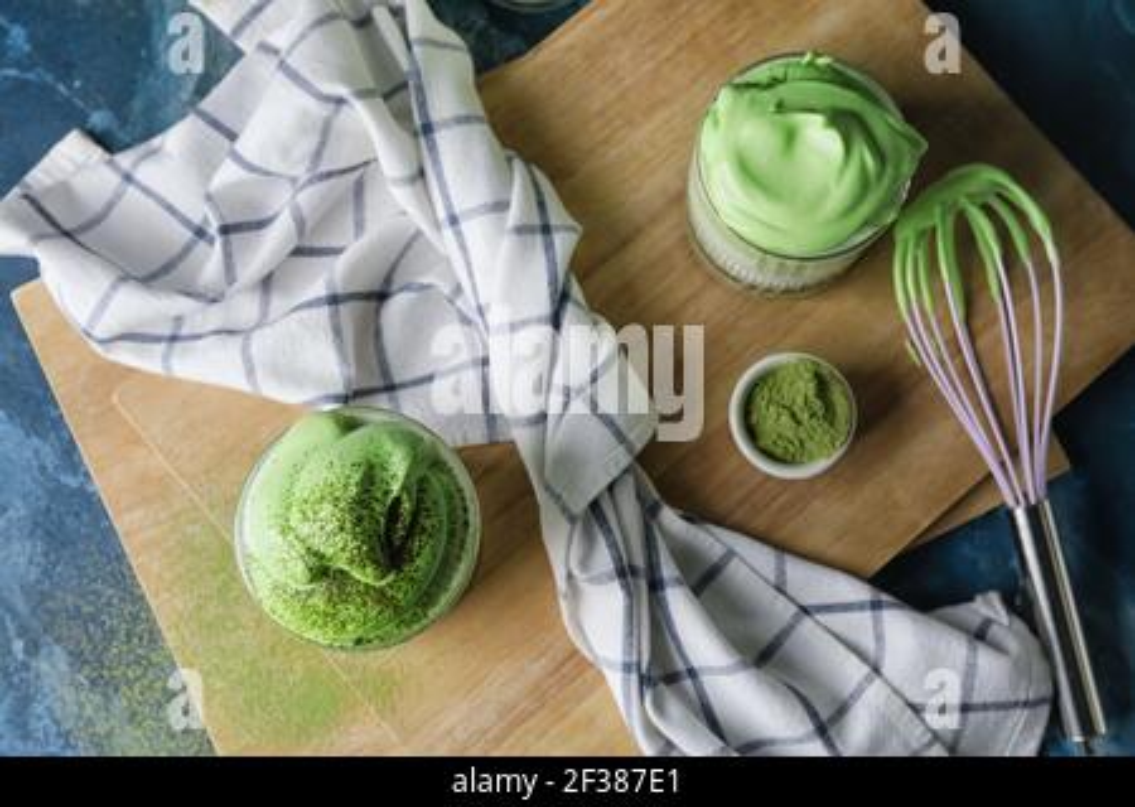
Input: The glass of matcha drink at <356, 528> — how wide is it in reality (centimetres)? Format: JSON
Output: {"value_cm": 8.6}
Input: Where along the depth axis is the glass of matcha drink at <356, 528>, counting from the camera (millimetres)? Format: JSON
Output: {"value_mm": 620}
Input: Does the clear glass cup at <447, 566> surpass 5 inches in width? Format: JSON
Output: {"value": false}
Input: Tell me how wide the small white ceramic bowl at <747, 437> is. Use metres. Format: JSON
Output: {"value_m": 0.049}
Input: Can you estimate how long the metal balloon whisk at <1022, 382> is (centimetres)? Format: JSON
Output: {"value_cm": 23.4}
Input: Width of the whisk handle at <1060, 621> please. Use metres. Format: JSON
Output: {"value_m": 0.016}
